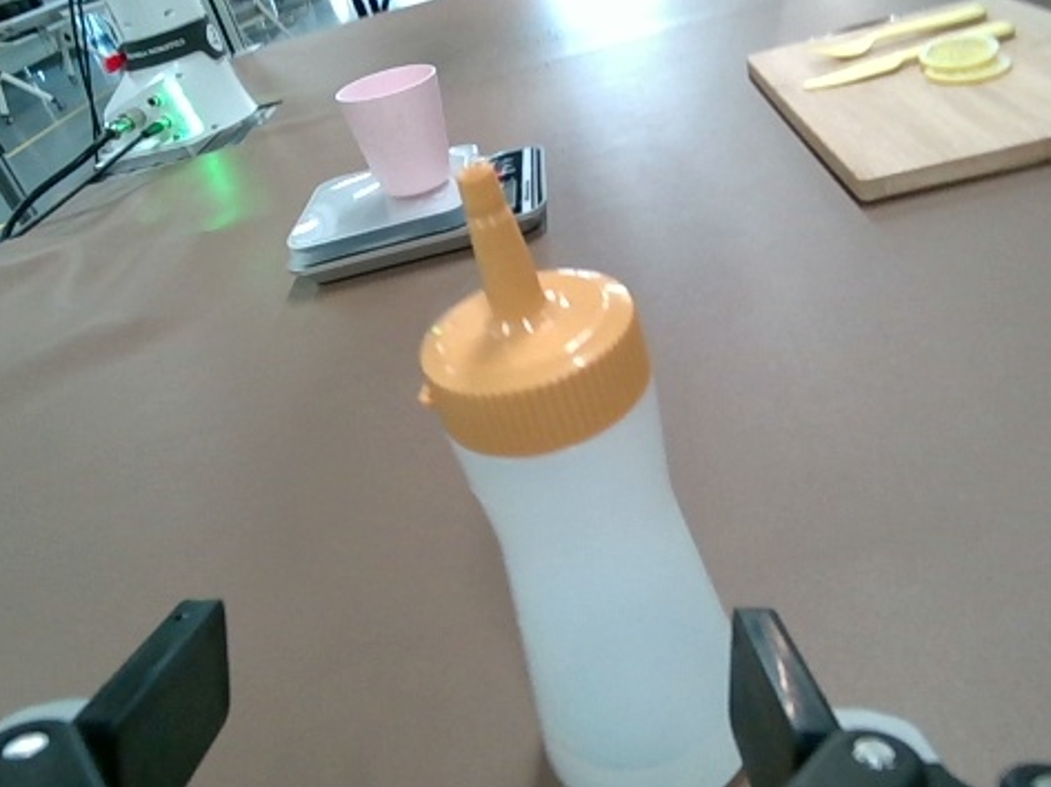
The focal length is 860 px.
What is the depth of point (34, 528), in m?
0.471
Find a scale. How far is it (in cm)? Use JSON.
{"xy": [352, 230], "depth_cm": 63.5}
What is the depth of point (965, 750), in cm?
24.6
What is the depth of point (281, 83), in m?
1.398
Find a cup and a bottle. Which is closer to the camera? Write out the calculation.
Cup: pixel (392, 107), depth ≈ 61.1 cm
Bottle: pixel (541, 390), depth ≈ 18.4 cm
Depths: 18.4 < 61.1
Answer: bottle
